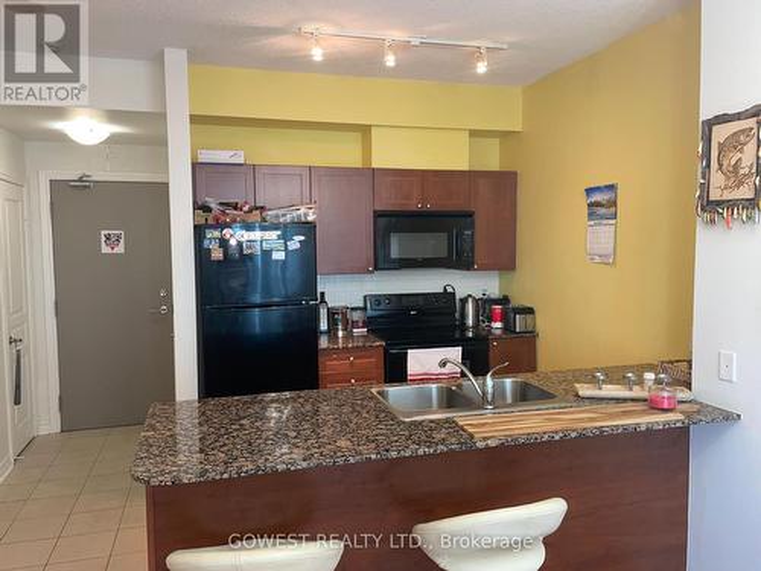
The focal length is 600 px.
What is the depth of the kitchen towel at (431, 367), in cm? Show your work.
Endpoints: (406, 363), (461, 360)
Physical size ≈ 37.1 cm
Size in pixels = √((461 − 406)² + (363 − 360)²) = 55 px
Depth = focal length × physical size ÷ size in pixels = 600 × 37.1 ÷ 55 = 404.7 cm
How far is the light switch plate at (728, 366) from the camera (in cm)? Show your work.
Endpoints: (727, 350), (727, 381)
Physical size ≈ 11.6 cm
Size in pixels = 381 − 350 = 31 px
Depth = focal length × physical size ÷ size in pixels = 600 × 11.6 ÷ 31 = 224.5 cm
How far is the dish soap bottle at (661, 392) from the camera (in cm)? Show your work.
Endpoints: (663, 373), (663, 410)
Physical size ≈ 13.9 cm
Size in pixels = 410 − 373 = 37 px
Depth = focal length × physical size ÷ size in pixels = 600 × 13.9 ÷ 37 = 225.4 cm
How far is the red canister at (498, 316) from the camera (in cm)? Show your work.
Endpoints: (497, 304), (497, 328)
Physical size ≈ 17.8 cm
Size in pixels = 328 − 304 = 24 px
Depth = focal length × physical size ÷ size in pixels = 600 × 17.8 ÷ 24 = 445.0 cm
